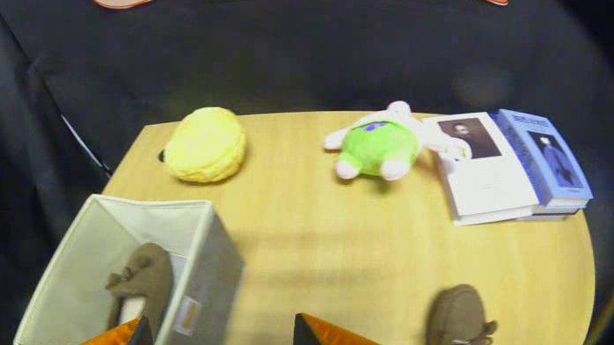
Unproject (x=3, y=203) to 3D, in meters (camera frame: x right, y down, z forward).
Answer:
(-0.802, 0.071, 0.450)

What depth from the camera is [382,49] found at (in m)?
0.598

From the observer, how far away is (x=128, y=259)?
0.338m

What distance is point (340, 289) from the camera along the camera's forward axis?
370mm

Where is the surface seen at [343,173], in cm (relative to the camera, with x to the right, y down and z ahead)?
(6.1, 0.2, 47.7)

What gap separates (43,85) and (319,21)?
84.3cm

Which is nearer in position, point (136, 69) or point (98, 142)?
point (136, 69)

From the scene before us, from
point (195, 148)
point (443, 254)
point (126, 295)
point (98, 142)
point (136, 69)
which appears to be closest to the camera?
point (126, 295)

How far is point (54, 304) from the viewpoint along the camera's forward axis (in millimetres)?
199

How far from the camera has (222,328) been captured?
1.005 feet

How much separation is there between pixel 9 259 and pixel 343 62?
104.4 cm

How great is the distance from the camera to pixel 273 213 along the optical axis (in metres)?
0.472

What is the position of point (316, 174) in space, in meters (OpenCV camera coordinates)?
(0.018, 0.004, 0.534)

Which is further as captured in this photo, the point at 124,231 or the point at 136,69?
the point at 136,69

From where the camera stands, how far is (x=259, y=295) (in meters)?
0.365

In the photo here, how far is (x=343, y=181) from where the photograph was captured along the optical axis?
51.6 centimetres

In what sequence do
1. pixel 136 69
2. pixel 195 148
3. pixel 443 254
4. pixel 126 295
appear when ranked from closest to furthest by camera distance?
pixel 126 295 → pixel 443 254 → pixel 195 148 → pixel 136 69

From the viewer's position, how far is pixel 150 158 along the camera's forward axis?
60.7 cm

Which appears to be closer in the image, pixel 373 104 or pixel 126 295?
pixel 126 295

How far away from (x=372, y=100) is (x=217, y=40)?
405mm

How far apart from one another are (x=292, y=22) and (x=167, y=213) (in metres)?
0.534

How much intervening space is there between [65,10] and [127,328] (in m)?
0.910

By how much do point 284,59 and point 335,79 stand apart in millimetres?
131
